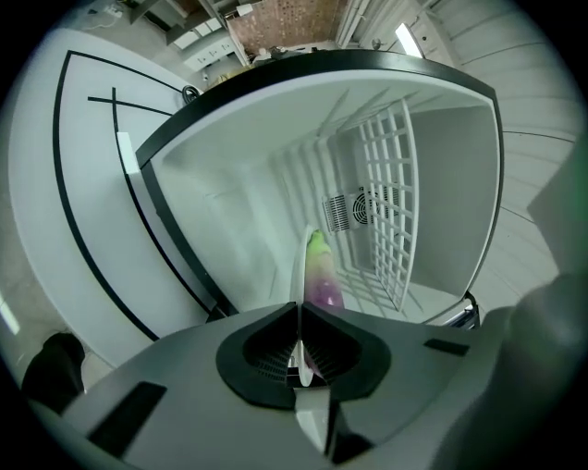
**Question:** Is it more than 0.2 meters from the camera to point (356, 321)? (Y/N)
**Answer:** N

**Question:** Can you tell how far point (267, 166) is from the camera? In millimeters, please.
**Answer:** ~276 millimeters

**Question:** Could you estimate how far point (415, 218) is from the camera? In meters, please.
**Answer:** ~0.143 meters

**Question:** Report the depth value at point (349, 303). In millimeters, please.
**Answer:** ~296 millimeters

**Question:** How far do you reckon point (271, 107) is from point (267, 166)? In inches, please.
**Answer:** ~7.8 inches

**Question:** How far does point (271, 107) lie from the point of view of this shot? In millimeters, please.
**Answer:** ~88 millimeters

